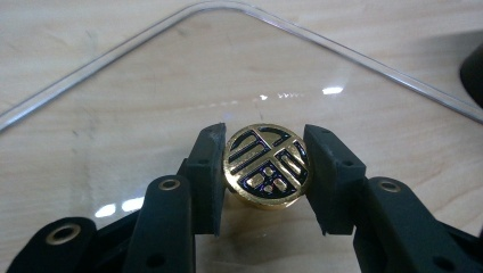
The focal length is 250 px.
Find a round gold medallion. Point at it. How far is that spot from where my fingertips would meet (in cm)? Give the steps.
Where the fingertips would meet: pixel (262, 153), depth ≈ 11.4 cm
Round gold medallion: pixel (267, 171), depth ≈ 7.7 cm
Forward = object depth - fingertip depth = 7.7 - 11.4 = -3.7 cm
Right of the fingertips ≈ -0.2 cm
Down from the fingertips ≈ 0.3 cm
Total distance = √(forward² + right² + down²) = √((-3.7)² + (-0.2)² + 0.3²) = 3.7 cm
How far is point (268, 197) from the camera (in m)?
0.072
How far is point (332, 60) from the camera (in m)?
0.174
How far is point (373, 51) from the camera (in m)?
0.183
